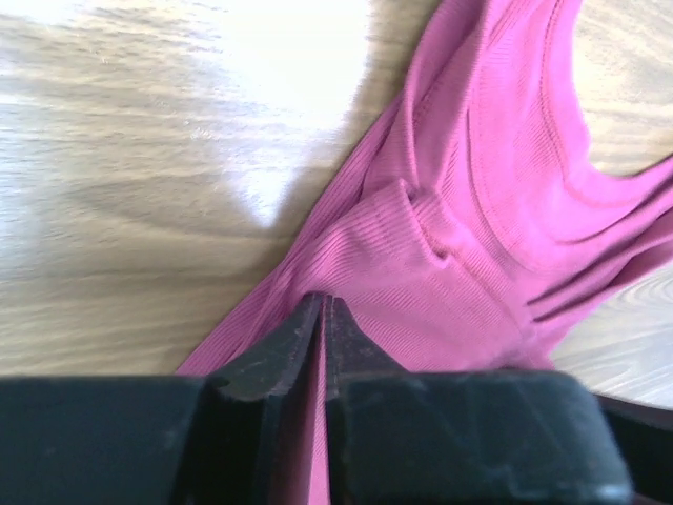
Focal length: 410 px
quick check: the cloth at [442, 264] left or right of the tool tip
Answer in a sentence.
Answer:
The cloth at [442, 264] lies to the gripper's right.
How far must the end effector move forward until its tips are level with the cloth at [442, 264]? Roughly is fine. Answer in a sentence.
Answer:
Projected onto the approach axis, the distance from the fingertips to the cloth at [442, 264] comes to 0.02 m.
